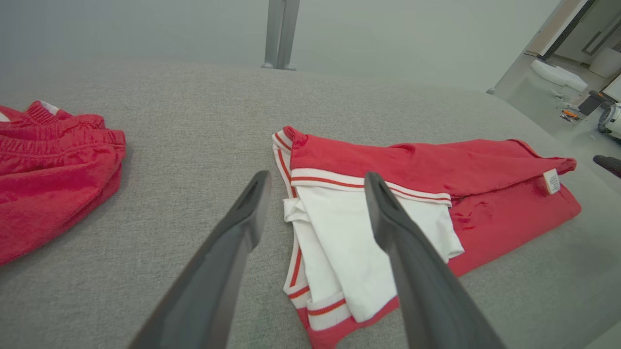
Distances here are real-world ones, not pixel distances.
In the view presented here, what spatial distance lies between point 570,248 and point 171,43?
2.902 feet

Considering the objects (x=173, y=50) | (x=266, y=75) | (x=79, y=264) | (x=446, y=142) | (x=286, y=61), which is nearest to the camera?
(x=79, y=264)

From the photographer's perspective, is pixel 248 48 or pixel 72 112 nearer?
pixel 72 112

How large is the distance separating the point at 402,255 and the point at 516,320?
0.843 ft

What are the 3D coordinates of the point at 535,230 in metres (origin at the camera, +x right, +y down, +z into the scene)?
(0.270, 0.077, 0.272)

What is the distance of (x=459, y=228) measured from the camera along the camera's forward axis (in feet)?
0.815

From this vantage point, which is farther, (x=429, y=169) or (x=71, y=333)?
(x=429, y=169)

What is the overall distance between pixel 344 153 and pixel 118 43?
683mm

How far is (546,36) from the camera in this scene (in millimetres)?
3056

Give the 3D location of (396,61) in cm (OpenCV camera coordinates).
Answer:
(30.3, -37.2, 82.8)

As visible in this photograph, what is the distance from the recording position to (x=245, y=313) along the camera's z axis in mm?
169

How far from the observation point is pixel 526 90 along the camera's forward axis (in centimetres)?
216.9

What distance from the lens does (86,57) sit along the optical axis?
0.342 meters

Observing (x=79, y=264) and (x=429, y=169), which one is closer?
(x=79, y=264)

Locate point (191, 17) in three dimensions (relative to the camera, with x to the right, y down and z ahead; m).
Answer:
(-0.296, -0.375, 0.581)

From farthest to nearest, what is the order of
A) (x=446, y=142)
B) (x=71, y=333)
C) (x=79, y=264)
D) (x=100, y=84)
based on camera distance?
1. (x=446, y=142)
2. (x=100, y=84)
3. (x=79, y=264)
4. (x=71, y=333)

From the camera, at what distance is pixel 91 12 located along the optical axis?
0.516m

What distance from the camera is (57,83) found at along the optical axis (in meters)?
0.283

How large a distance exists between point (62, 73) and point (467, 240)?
53.5cm

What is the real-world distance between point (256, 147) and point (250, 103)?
0.292ft

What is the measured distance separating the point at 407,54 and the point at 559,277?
30.23 inches

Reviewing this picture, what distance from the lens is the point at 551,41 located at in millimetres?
3163

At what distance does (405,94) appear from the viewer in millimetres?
462
